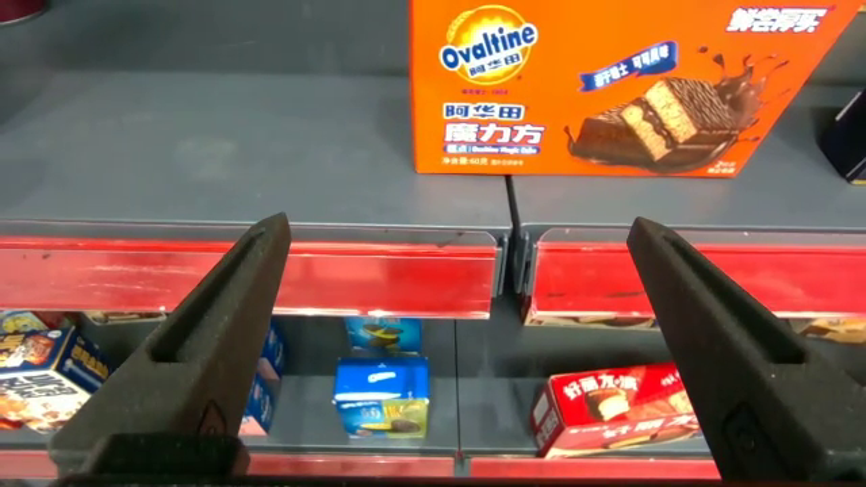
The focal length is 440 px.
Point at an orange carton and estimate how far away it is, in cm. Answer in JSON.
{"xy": [616, 88], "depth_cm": 19.9}
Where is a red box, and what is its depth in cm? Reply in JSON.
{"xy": [616, 405], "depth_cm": 47.5}
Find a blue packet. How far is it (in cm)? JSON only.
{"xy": [383, 397], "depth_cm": 46.7}
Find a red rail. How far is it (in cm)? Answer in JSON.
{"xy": [379, 276], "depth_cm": 22.3}
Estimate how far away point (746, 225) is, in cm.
21.7
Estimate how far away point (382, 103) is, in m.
0.285
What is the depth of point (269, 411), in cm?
54.9
